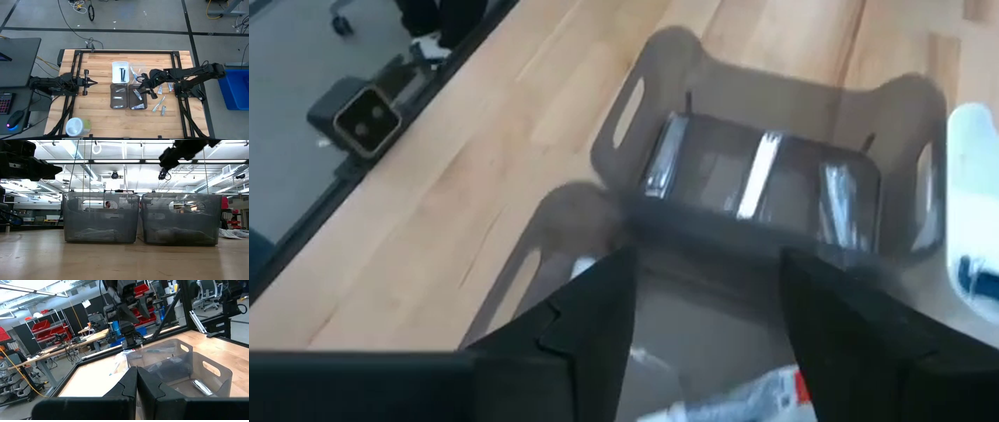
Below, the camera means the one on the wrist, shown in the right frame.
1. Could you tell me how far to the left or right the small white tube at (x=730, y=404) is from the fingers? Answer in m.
Just about 0.020 metres to the right.
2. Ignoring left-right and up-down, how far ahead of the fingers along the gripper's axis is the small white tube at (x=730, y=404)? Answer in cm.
Around 9.4 centimetres forward.
